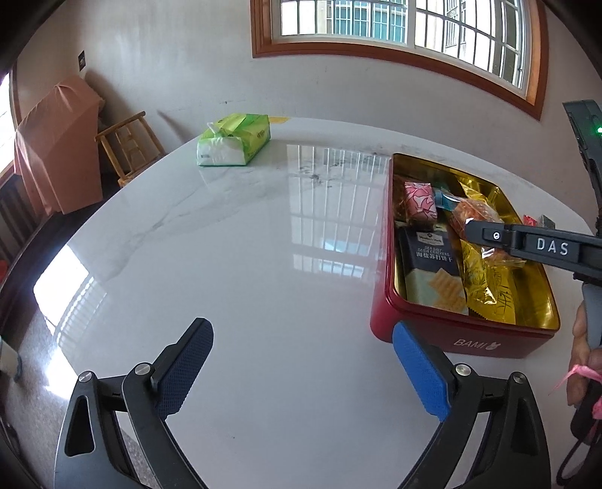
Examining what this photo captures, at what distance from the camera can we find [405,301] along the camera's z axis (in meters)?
0.124

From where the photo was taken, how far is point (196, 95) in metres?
1.033

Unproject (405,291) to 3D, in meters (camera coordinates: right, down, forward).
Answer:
(0.083, 0.029, 0.171)

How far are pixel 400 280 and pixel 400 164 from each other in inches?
6.97

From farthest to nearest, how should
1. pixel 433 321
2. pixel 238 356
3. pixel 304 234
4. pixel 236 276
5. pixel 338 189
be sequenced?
pixel 338 189
pixel 304 234
pixel 236 276
pixel 238 356
pixel 433 321

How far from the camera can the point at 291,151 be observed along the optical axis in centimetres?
38.8

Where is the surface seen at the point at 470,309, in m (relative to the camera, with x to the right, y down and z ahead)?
(0.139, 0.046, 0.151)

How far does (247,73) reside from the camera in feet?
2.961

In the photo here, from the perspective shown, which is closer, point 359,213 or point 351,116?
point 359,213

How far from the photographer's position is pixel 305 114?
1.011 metres

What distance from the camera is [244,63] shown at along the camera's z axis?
0.859 m

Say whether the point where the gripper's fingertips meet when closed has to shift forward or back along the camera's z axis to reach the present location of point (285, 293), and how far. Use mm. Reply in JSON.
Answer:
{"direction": "forward", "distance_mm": 58}

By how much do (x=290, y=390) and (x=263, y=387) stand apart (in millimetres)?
18

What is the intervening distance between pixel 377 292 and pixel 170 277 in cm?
18.7

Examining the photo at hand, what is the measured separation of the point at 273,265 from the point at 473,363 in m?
0.197

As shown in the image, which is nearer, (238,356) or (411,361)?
(411,361)

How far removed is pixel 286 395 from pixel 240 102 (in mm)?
1326

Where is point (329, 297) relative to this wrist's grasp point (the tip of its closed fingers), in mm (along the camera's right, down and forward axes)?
(22, 0, 55)

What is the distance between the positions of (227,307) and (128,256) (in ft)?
0.503

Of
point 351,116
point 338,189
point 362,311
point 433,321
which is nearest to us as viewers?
point 433,321

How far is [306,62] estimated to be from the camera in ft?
2.661

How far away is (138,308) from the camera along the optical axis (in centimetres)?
17.3

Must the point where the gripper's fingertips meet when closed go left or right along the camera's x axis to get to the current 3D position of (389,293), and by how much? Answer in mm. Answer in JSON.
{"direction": "right", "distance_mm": 53}

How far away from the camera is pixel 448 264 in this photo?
0.591 ft

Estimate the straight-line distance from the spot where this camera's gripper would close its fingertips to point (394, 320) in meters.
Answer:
0.059

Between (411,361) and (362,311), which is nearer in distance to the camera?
(411,361)

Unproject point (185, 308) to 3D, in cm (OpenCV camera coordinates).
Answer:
(-10.0, 4.6, 17.7)
